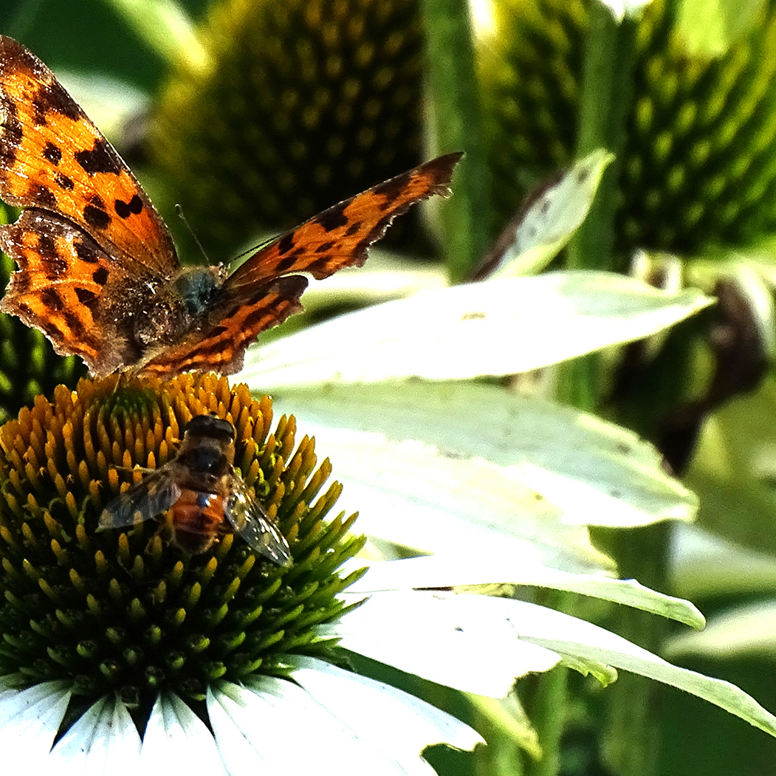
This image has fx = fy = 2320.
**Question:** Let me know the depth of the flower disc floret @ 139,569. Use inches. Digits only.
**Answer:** 7.7

